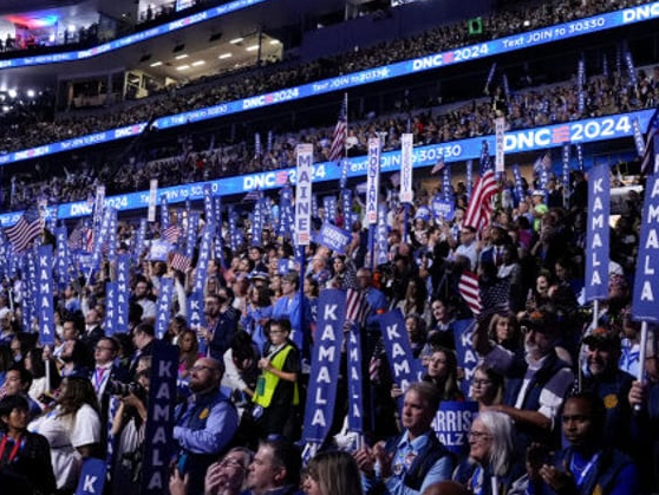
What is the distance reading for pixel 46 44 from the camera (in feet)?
160

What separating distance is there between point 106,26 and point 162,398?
4722cm

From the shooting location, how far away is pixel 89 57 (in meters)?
45.7

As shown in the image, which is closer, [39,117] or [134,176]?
[134,176]

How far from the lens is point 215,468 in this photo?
12.7 feet

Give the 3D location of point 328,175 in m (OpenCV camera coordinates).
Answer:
(-0.01, -2.36, 28.85)

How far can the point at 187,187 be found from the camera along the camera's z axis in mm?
33636

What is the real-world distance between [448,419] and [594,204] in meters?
3.06

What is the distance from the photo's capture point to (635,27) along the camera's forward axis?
2622 cm

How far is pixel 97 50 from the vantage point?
4503 cm

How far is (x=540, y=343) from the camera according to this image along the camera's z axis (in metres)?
5.44

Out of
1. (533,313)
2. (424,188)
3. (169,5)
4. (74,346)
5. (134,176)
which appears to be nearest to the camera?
(533,313)

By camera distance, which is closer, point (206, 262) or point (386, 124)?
point (206, 262)

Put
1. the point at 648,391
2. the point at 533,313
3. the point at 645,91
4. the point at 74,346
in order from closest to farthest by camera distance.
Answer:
the point at 648,391 < the point at 533,313 < the point at 74,346 < the point at 645,91

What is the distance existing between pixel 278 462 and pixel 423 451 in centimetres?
81

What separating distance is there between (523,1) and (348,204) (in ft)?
53.5

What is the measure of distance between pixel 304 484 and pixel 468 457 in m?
1.00

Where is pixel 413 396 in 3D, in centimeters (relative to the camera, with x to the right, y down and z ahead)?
(45, 79, 459)

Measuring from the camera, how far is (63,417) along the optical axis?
613 cm

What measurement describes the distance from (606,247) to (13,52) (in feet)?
154

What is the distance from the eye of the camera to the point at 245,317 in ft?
35.0

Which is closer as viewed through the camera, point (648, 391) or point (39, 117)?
point (648, 391)

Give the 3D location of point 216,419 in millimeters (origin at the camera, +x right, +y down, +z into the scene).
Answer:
(-708, 1084, 5486)
